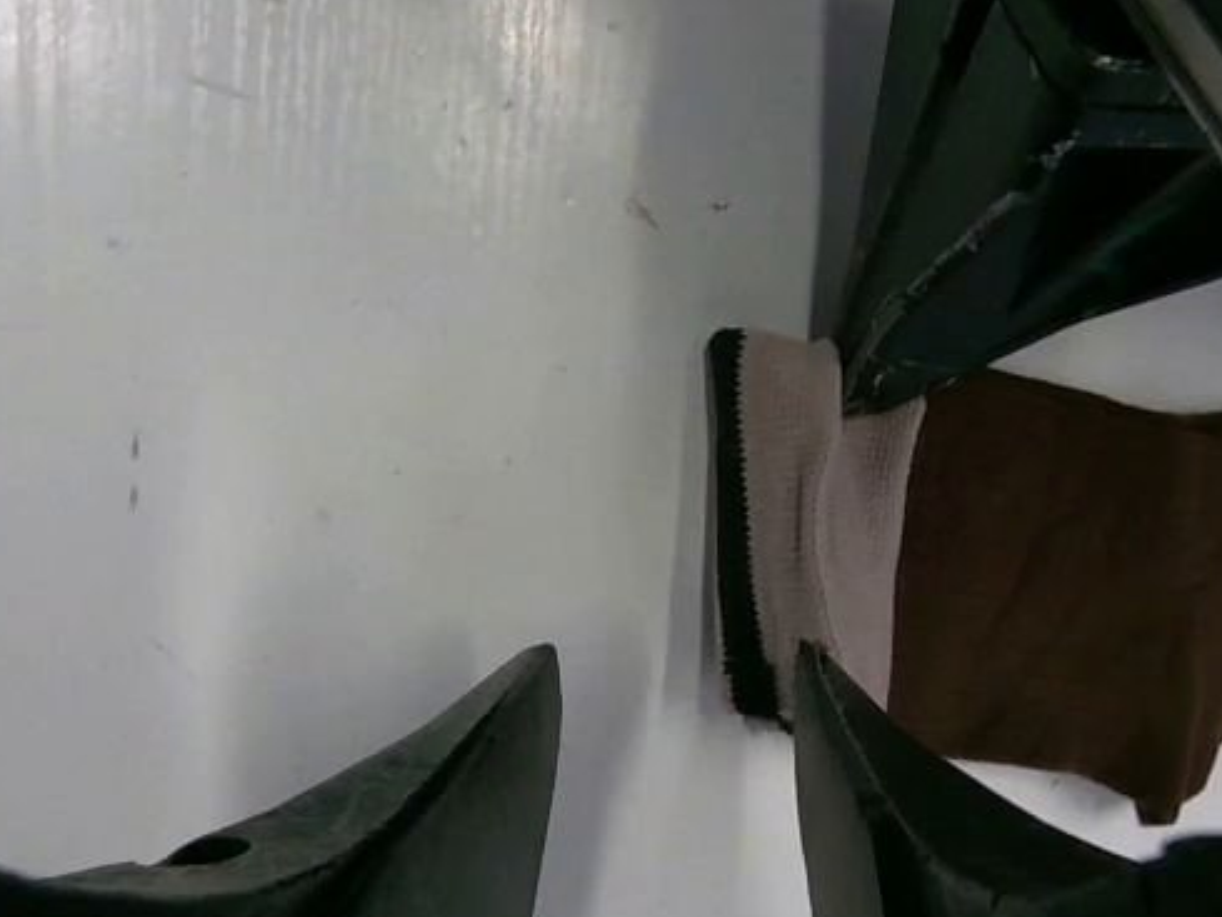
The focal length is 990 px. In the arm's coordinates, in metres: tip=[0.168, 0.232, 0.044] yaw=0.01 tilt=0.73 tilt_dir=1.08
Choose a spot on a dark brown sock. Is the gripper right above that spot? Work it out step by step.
Dark brown sock: at (1123, 573)
Going straight down, the gripper lands at: (604, 605)
Offset right in the picture ~ 0.119 m
Offset up in the picture ~ -0.004 m
Picture right, in the arm's axes = (cos(yaw), sin(yaw)) = (cos(0.01), sin(0.01)) = (1.000, 0.010)
Picture up, in the arm's axes = (-sin(yaw), cos(yaw)) = (-0.010, 1.000)
Move = offset right * picture right + offset up * picture up = 0.119 * (1.000, 0.010) + (-0.004) * (-0.010, 1.000) = (0.119, -0.003) m
Target = tip + move = (0.168, 0.232) + (0.119, -0.003) = (0.287, 0.229) m
Length of the move = sqrt(0.119**2 + (-0.003)**2) = 0.119 m
Lined up (within 0.02 m)? 0.119 >= 0.02, so no
